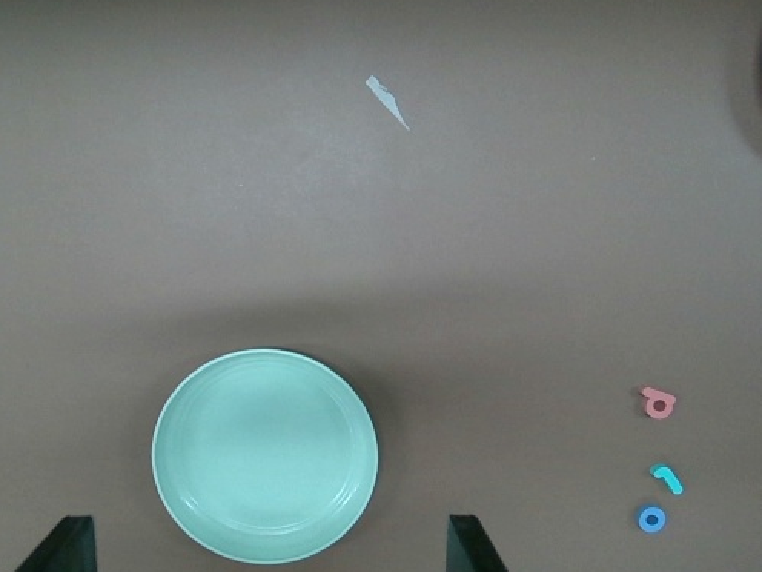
Pulling the plate @ (263, 442) toward the side edge of the photo it's closest to: right or left? -> left
If a tool sits on the left side of the white scrap @ (375, 85) in the camera's view and pushes it sideways, will the white scrap @ (375, 85) move away from the gripper? -> yes
Would telling the robot to swing its gripper leftward in the camera frame send it away from it or toward it, with respect to the white scrap @ (375, 85)? -> away from it
